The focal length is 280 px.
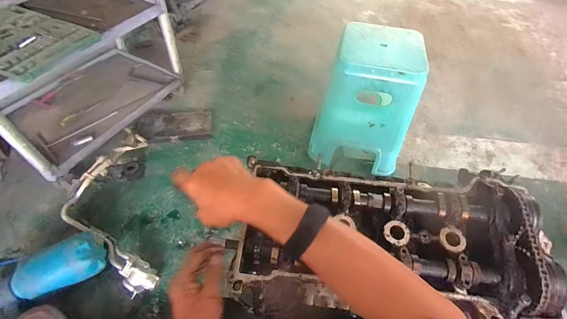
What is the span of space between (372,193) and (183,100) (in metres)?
1.19

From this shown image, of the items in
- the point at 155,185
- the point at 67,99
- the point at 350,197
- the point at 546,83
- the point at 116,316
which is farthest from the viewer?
the point at 546,83

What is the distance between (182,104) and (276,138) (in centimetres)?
50.3

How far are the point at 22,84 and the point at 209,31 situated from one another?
4.009 ft

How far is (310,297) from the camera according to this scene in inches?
26.60

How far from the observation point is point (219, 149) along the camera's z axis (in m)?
1.21

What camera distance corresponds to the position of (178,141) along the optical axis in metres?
1.19

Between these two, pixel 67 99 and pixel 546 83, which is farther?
pixel 546 83

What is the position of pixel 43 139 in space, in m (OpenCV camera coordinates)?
(-0.874, -0.071, 1.024)

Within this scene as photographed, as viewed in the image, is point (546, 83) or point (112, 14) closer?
point (112, 14)

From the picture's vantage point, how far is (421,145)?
130.3cm

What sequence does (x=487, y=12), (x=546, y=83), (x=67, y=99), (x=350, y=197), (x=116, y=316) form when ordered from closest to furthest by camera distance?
(x=350, y=197) < (x=116, y=316) < (x=67, y=99) < (x=546, y=83) < (x=487, y=12)

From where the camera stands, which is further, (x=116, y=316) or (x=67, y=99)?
(x=67, y=99)

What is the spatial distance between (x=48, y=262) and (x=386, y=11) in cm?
237.7

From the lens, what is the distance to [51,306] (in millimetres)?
744

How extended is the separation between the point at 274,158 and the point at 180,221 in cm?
45.1

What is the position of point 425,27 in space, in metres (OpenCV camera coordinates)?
(1.007, -0.936, 2.002)

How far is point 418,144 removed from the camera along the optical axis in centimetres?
131.0

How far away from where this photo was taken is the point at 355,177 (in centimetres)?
51.2

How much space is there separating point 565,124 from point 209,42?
6.647 feet

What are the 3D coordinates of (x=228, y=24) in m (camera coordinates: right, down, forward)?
(-0.360, -0.879, 1.835)

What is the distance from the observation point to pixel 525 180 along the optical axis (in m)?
1.18

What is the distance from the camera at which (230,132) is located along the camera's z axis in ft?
4.14
